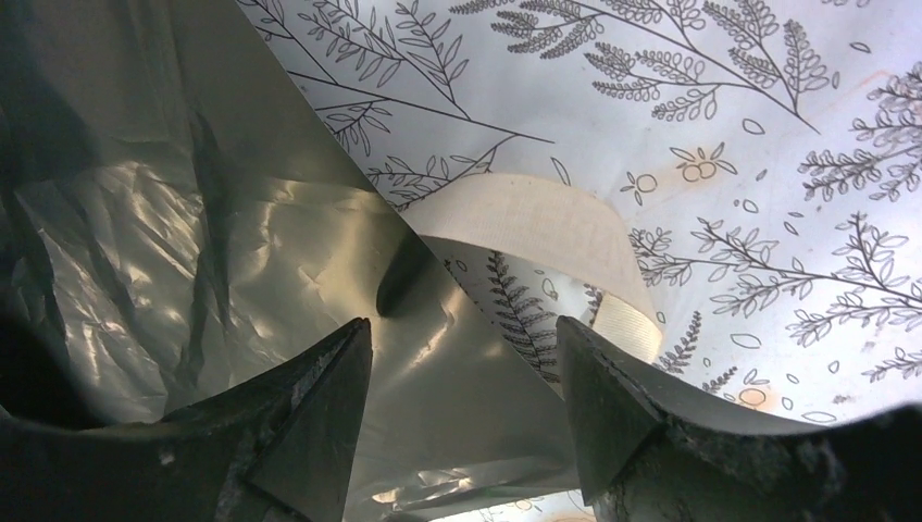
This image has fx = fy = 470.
The TCP must translate sideways to align with the cream ribbon, by 16 mm right.
Ignoring sideways offset, the cream ribbon is ahead of the fingertips along the approach axis by 22 mm.
